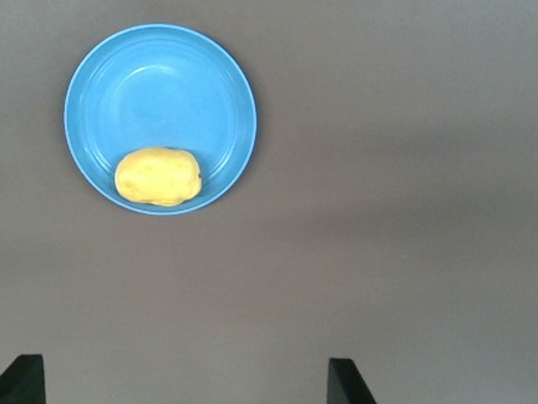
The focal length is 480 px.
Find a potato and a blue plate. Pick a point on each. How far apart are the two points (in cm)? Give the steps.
Potato: at (158, 175), depth ≈ 48.5 cm
Blue plate: at (151, 76), depth ≈ 50.3 cm
Gap across the image ≈ 10.4 cm
Depth gap = 50.3 - 48.5 = 1.8 cm
Straight-line distance = √(gap across the image² + depth gap²) = √(10.4² + 1.8²) = 10.6 cm
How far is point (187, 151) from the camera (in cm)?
52.4
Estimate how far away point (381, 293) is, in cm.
57.2
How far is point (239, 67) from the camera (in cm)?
50.5
